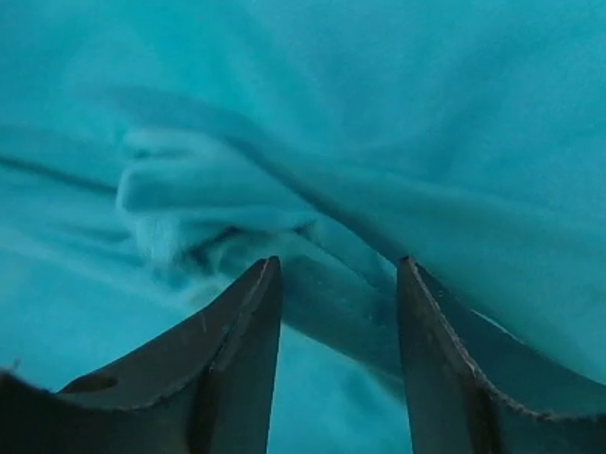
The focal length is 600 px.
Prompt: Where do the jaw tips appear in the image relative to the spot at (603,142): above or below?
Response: below

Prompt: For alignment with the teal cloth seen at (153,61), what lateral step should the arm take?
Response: left 2.2 in

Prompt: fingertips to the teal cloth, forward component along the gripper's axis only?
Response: ~2.7 in

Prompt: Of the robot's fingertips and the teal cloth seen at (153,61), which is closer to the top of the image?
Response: the teal cloth seen at (153,61)

